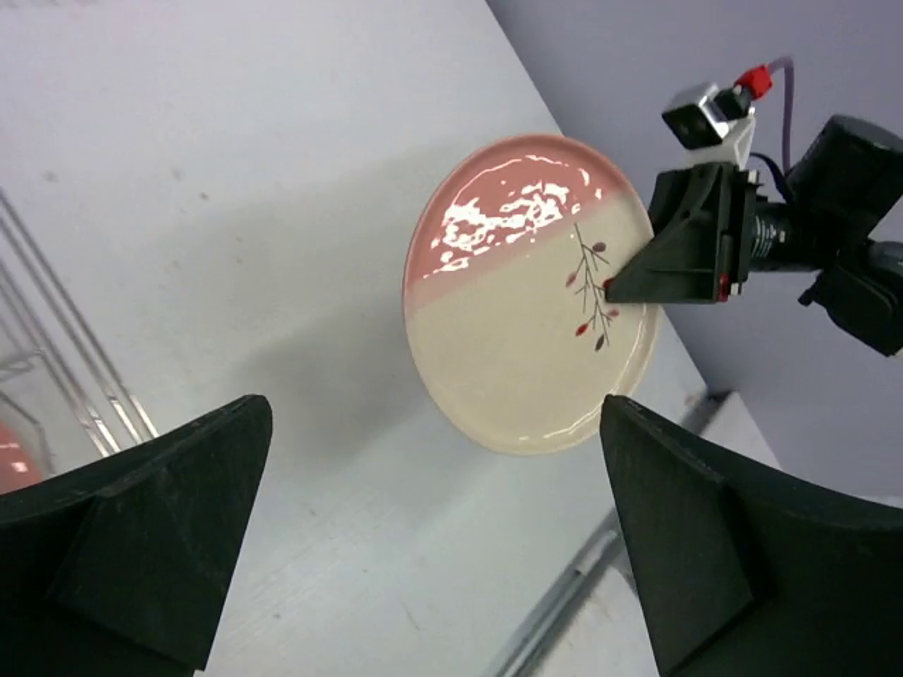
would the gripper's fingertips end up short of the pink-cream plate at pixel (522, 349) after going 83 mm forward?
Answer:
yes
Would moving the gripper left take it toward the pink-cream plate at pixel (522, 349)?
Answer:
no
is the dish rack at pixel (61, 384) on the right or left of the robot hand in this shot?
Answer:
left
